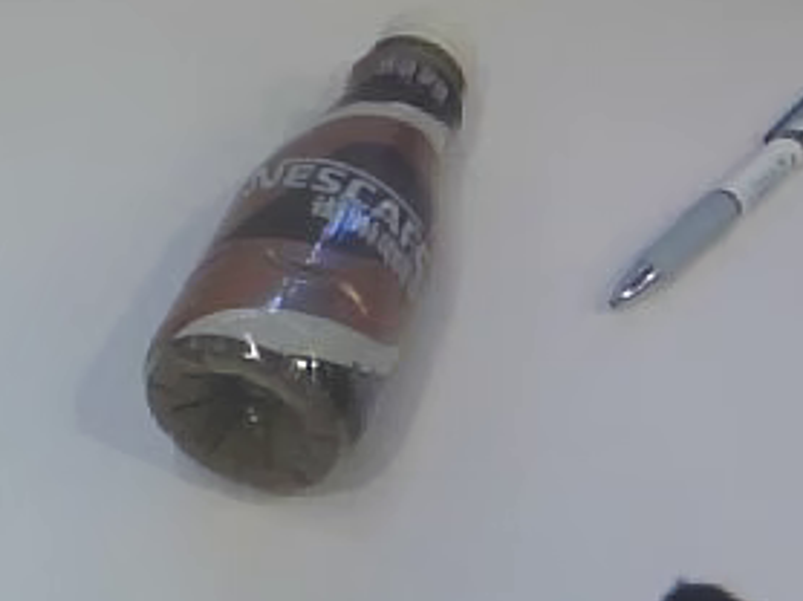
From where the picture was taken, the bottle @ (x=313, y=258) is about 34.8 centimetres away.
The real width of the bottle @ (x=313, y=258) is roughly 5.5 centimetres.
